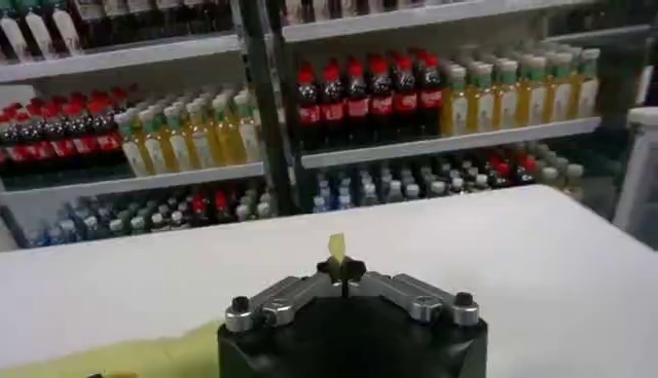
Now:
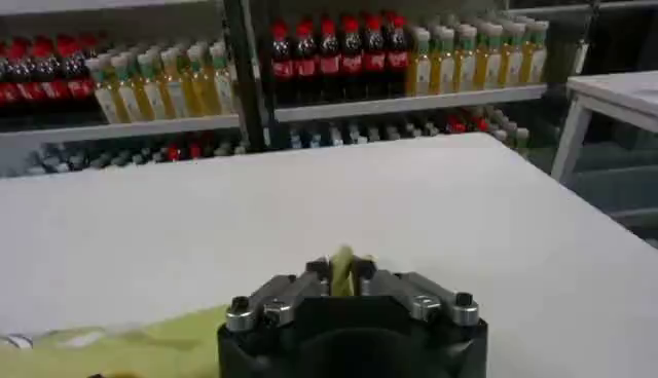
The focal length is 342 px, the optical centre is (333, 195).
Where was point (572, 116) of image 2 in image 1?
[637, 155]
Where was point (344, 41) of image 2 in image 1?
[373, 83]
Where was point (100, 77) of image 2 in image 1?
[127, 131]
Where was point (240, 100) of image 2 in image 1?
[265, 147]
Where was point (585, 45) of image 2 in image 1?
[646, 72]
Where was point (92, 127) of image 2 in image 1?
[119, 180]
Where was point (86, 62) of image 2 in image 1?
[116, 116]
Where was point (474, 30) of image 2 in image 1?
[514, 63]
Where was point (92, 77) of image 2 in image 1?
[120, 131]
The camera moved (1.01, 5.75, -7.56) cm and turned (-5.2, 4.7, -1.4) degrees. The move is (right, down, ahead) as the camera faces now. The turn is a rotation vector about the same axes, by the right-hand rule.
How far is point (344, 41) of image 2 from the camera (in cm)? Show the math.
Match in image 1: (373, 83)
Lens distortion: small
Without the rotation = (373, 83) rotated by (5.2, -4.7, 1.4) degrees = (349, 49)
Disparity in y = 49 - 41 = 8 px, too small to triangulate
Depth by eye ≈ 102.3 cm
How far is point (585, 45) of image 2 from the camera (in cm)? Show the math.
Match in image 1: (646, 72)
Lens distortion: small
Without the rotation = (646, 72) rotated by (5.2, -4.7, 1.4) degrees = (611, 53)
Disparity in x = 611 - 585 = 26 px
Pixels from centre = 611 - 333 = 278 px
Depth = (focal length * move right - pixels from centre * move ahead) / disparity = (342 * 1.01 - 278 * (-7.56)) / 26 = (345.42 - (-2101.68)) / 26 = 2447.1 / 26 = 94.1 cm
